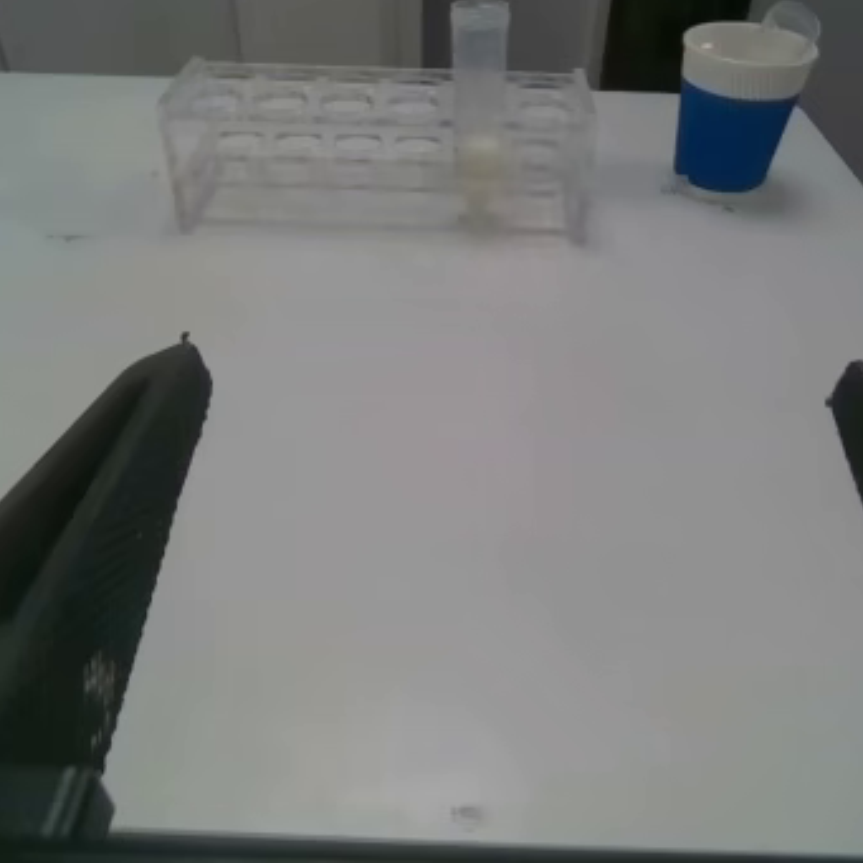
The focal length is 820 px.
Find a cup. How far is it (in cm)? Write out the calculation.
Pixel: (747, 56)
Edge pixels: (738, 191), (752, 24)
Apparent span = √((752 − 738)² + (191 − 24)²) = 168 px
Real span ≈ 10.1 cm
Distance = focal length × real span / apparent span = 820 × 10.1 / 168 = 49.3 cm
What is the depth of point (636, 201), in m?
0.52
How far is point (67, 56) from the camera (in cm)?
136.1
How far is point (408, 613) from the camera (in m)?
0.29
